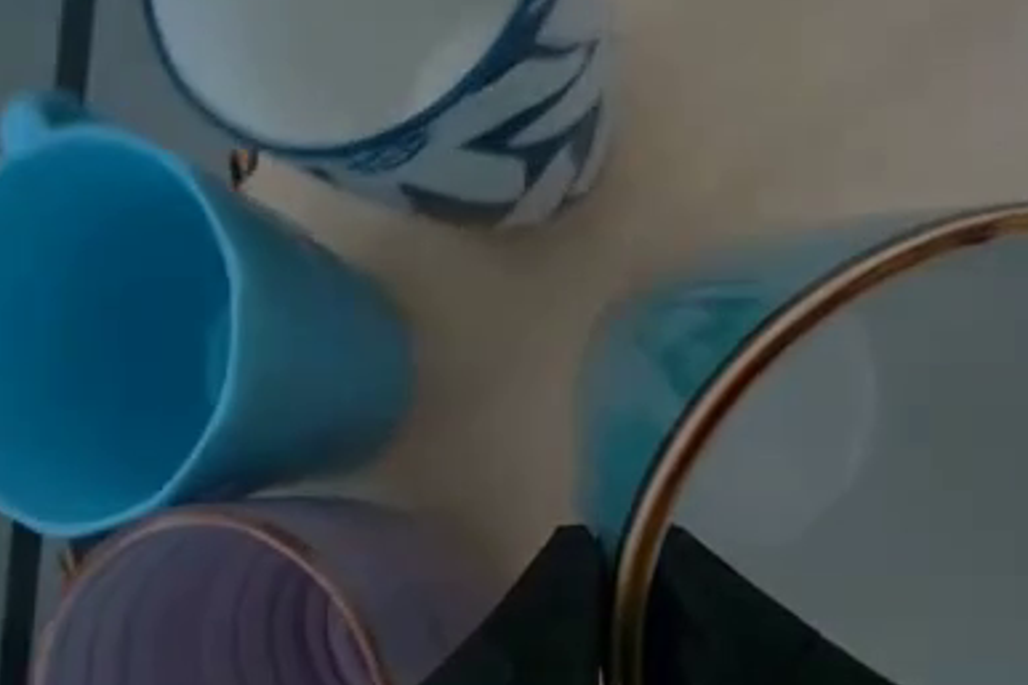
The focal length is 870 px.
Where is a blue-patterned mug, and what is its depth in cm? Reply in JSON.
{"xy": [395, 57], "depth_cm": 15.4}
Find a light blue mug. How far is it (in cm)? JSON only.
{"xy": [163, 353], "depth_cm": 23.9}
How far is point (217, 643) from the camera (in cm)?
21.4
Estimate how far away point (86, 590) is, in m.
0.174
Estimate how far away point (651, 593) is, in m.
0.092
